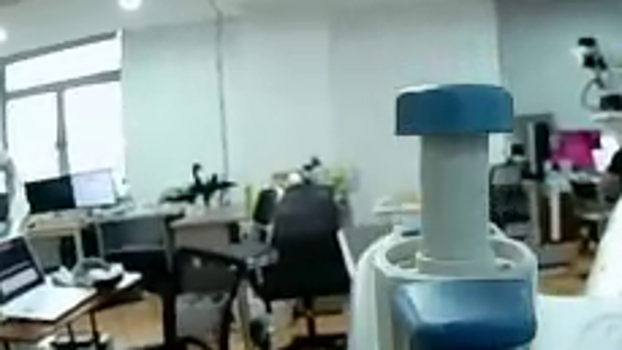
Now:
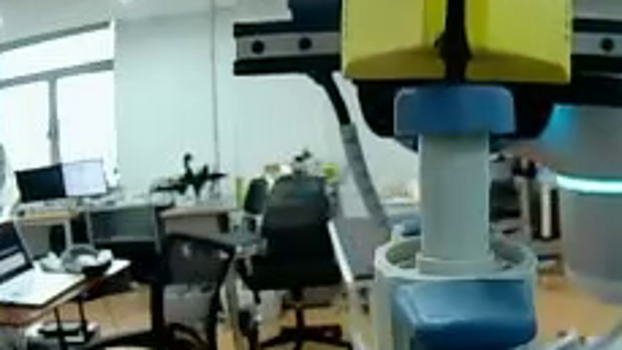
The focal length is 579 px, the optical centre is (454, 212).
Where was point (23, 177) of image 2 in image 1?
[32, 189]
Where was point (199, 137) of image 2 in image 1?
[207, 146]
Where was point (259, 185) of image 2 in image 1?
[268, 195]
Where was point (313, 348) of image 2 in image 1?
out of view
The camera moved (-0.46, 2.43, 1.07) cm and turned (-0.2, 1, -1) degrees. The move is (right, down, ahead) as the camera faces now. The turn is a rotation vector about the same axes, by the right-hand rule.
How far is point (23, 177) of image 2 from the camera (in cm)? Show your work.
Match in image 1: (32, 189)
Lens distortion: too large to triangulate
Estimated depth ≈ 458.4 cm
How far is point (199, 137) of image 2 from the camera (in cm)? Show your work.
Match in image 1: (207, 146)
Lens distortion: too large to triangulate
Estimated depth ≈ 471.9 cm
